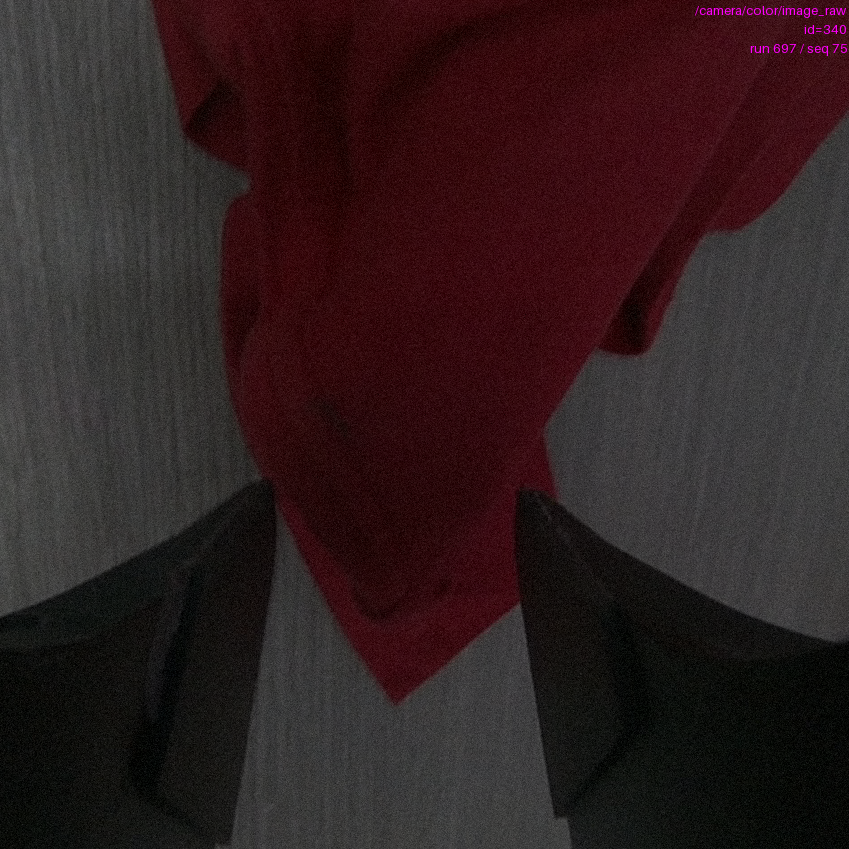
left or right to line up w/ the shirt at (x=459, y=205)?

right

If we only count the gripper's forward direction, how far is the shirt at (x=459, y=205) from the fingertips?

roughly 1.2 inches

